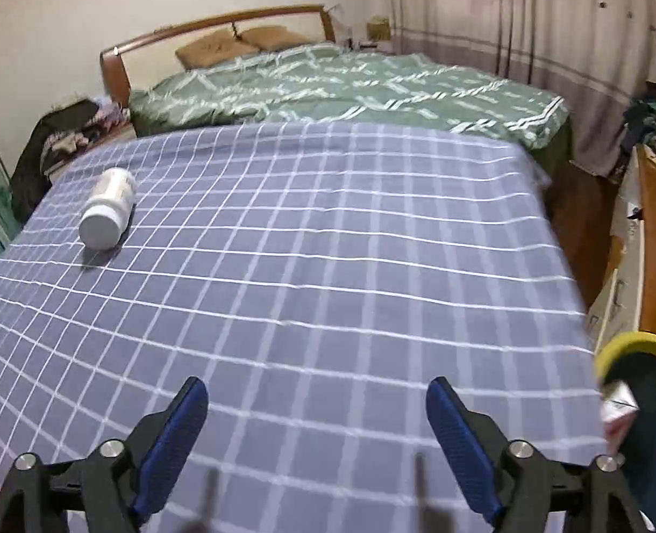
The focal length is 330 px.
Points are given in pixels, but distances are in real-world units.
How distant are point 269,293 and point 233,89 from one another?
5.325 feet

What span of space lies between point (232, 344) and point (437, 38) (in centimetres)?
324.0

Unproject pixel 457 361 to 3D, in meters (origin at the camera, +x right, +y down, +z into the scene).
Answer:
(0.067, 0.048, 0.156)

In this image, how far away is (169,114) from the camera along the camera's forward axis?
130.0 cm

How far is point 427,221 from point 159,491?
0.235 meters

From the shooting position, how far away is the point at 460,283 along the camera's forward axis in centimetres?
19.5

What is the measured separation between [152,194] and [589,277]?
67.87 inches

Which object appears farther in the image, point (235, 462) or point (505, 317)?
point (505, 317)

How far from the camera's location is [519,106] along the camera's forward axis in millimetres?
1116

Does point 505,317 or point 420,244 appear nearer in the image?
point 505,317

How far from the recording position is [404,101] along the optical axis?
41.10 inches

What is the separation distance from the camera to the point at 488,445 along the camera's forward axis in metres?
0.069

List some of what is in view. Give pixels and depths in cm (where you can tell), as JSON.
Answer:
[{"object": "cloth", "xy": [319, 294], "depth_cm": 19.6}, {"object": "pink carton", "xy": [617, 415]}, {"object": "bottle", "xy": [108, 207], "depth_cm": 23.8}]

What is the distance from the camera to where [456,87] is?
127.6 cm

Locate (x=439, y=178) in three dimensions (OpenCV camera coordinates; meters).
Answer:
(0.099, -0.080, 0.276)

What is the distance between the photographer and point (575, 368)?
141mm

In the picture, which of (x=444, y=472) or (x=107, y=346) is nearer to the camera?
(x=444, y=472)

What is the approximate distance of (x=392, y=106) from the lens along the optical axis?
99.4 cm
